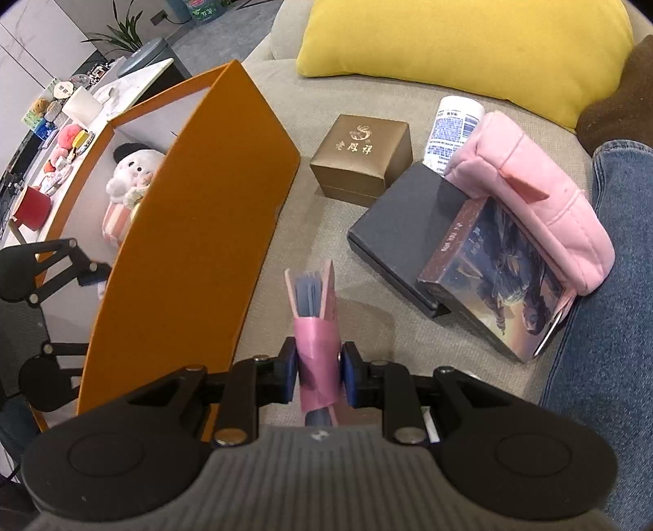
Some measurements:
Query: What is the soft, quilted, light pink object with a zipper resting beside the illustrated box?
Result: It appears to be a pouch.
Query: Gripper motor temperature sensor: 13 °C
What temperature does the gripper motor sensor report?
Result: It reports 13 °C.
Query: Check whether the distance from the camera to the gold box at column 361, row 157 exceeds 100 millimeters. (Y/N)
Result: Y
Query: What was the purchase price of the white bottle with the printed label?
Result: The photo does not show its price.
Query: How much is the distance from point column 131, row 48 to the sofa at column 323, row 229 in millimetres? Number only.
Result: 2461
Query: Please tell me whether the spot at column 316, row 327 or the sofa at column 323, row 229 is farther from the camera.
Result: sofa
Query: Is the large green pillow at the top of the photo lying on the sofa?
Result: The pillow on the sofa is yellow, not green.
